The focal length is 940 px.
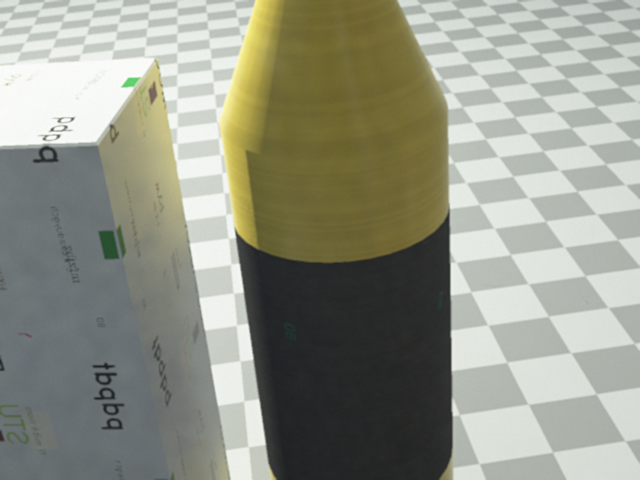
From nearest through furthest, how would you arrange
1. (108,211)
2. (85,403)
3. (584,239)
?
(108,211), (85,403), (584,239)

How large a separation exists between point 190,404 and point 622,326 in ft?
0.884

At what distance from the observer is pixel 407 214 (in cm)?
29.6

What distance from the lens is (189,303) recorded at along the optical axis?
0.338 meters

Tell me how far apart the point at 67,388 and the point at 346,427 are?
0.322 ft

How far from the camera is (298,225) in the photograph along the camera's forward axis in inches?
11.52

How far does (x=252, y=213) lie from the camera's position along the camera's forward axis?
0.990 feet

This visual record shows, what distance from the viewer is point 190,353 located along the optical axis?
33.7cm

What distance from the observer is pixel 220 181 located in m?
0.701

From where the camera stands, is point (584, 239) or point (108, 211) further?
point (584, 239)

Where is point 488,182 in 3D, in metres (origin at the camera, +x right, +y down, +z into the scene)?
(0.119, -0.041, 0.664)

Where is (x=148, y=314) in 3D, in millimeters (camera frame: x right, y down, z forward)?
(-53, 23, 288)

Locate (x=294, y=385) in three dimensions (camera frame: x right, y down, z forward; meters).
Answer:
(-0.009, 0.051, 0.329)

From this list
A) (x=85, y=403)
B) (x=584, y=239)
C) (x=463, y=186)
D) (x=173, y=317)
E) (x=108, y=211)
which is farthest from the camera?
(x=463, y=186)

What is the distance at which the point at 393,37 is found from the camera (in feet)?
0.928

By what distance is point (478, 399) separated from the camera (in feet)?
1.517

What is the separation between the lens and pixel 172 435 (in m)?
0.311

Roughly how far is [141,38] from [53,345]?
798 mm

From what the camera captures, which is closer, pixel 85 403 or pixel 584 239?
pixel 85 403

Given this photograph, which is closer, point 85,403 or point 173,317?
point 85,403

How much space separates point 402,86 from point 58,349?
13.1 cm

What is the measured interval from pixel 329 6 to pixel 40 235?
106 millimetres

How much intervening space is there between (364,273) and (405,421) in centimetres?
6.7
